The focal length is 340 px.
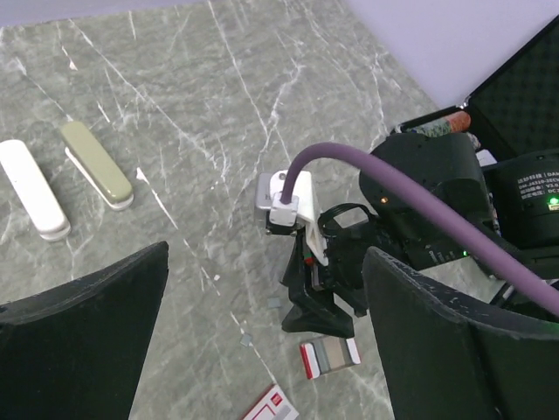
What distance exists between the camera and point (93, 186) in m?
0.406

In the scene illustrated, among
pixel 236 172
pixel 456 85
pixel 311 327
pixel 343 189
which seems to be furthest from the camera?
pixel 456 85

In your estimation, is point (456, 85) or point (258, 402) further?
point (456, 85)

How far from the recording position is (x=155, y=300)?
5.26 inches

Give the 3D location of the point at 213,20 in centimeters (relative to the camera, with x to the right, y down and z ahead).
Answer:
(-11.6, -34.2, 60.7)

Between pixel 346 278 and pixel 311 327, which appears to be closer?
pixel 346 278

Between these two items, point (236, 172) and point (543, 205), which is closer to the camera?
point (543, 205)

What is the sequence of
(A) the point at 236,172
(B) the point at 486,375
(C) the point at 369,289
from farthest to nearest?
(A) the point at 236,172
(C) the point at 369,289
(B) the point at 486,375

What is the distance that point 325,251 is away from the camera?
0.285 metres

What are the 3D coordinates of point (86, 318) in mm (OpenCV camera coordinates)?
(-49, 27, 86)

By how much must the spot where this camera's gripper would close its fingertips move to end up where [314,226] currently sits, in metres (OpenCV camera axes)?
(0.035, -0.007, 0.124)

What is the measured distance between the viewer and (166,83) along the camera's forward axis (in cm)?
51.0

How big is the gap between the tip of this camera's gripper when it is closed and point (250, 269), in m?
0.281

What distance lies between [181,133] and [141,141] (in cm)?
5.5

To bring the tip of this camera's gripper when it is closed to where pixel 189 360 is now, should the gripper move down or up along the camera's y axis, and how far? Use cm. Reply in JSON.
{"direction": "down", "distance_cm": 13.9}

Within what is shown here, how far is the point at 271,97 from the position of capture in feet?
1.863

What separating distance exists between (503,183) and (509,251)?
5.4 centimetres

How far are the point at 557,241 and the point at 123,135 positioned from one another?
0.464 metres

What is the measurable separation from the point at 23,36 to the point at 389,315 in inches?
23.37

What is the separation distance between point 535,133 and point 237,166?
0.541m

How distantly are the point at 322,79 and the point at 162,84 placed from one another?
0.952ft

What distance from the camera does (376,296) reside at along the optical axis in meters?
0.128

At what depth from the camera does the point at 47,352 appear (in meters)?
0.072

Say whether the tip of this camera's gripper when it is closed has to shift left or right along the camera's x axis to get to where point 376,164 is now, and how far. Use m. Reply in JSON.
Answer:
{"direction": "right", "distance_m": 0.047}

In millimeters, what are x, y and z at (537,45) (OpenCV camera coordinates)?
(432, -277, 565)

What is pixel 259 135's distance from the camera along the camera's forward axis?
0.524 m

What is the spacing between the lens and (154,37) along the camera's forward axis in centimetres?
54.4
